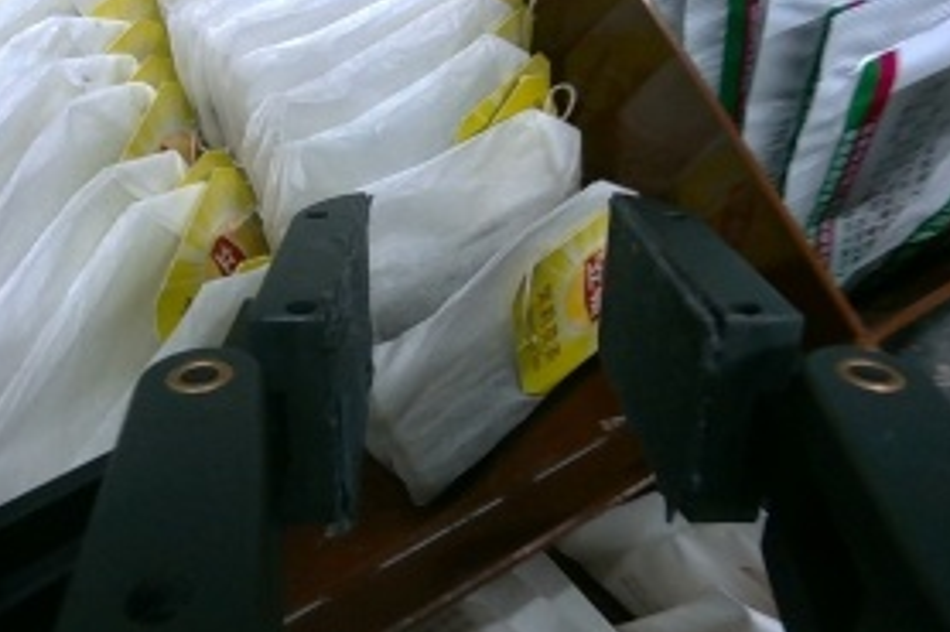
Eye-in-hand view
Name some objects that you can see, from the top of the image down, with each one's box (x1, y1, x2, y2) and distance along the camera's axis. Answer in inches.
1. white sachet packet: [253, 34, 530, 243], 4.6 in
2. white sachet packet: [366, 109, 581, 342], 4.5 in
3. white sachet packet: [366, 181, 622, 506], 4.5 in

